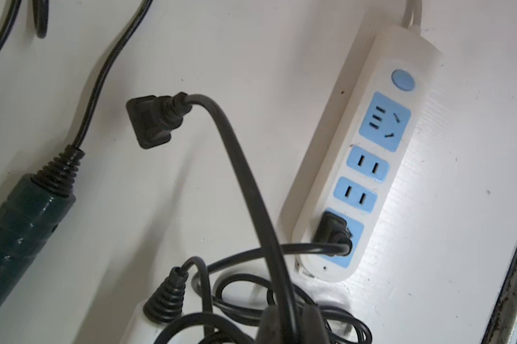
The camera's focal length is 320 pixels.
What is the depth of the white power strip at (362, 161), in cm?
22.9
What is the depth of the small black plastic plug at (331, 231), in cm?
22.2
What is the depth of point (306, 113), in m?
0.258
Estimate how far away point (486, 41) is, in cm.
29.1
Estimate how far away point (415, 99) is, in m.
0.246
